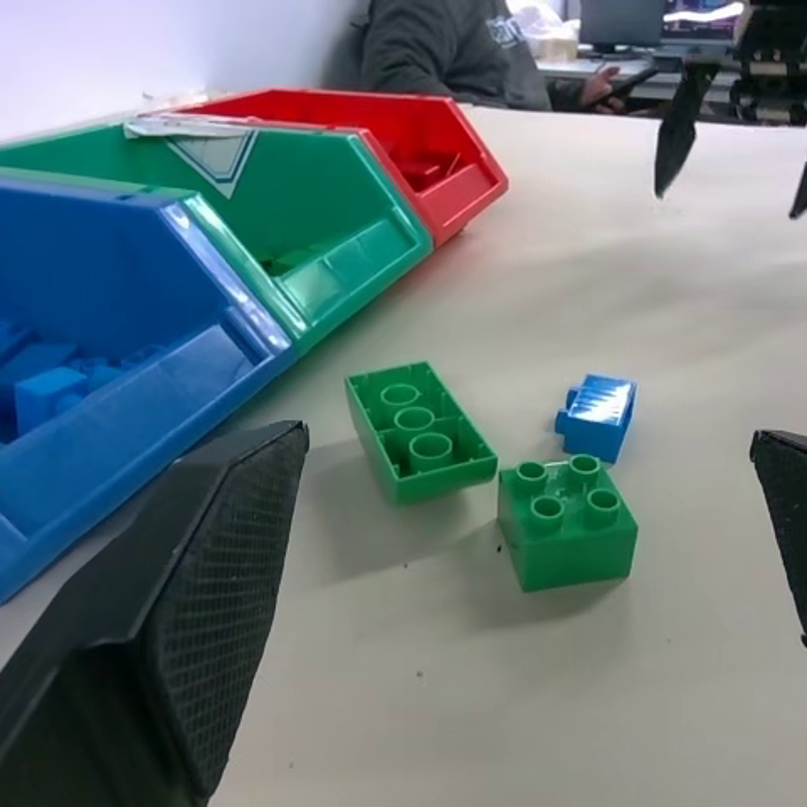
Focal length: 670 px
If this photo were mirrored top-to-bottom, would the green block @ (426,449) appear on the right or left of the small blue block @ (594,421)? left
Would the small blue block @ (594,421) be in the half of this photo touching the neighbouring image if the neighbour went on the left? no
